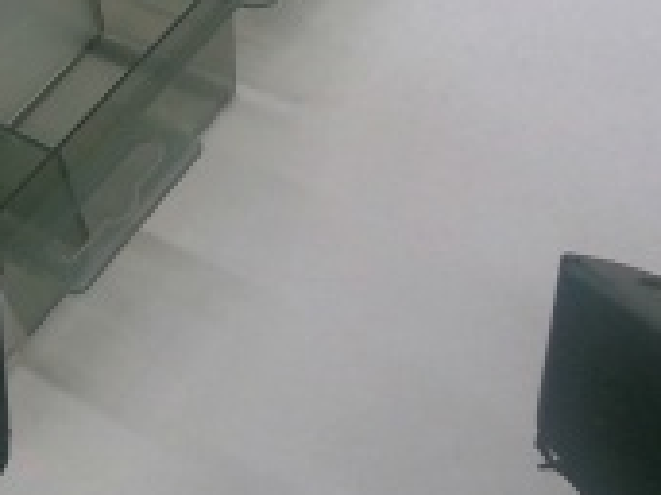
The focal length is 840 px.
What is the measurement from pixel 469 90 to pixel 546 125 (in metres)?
0.021

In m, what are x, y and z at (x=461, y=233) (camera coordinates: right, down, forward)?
(0.029, -0.003, 0.200)

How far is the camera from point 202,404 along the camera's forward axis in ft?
0.574

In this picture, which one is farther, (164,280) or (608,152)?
(608,152)

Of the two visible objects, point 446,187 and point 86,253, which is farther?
point 446,187

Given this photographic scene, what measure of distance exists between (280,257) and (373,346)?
0.030 metres

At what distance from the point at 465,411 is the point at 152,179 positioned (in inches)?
3.46

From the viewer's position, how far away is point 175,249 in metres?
0.196

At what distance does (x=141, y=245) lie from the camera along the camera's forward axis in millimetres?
197

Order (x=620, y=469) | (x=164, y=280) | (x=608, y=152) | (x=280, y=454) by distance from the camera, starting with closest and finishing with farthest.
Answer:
(x=620, y=469) → (x=280, y=454) → (x=164, y=280) → (x=608, y=152)

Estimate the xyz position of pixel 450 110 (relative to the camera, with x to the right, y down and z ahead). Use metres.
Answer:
(0.029, -0.035, 0.221)

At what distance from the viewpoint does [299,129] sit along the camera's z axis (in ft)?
0.710

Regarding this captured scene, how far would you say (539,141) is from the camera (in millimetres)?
216

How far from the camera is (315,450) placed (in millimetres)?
170

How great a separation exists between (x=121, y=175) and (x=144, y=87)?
2.0cm

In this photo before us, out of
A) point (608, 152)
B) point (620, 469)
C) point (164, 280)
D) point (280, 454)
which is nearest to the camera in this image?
point (620, 469)

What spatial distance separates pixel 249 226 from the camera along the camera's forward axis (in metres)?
0.200

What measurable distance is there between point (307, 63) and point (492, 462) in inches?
4.54

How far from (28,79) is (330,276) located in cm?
9.6

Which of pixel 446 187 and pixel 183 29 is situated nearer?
pixel 183 29

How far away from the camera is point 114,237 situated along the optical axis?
0.190m

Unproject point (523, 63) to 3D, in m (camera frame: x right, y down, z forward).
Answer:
(0.049, -0.047, 0.230)

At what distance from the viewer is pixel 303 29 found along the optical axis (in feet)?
0.777
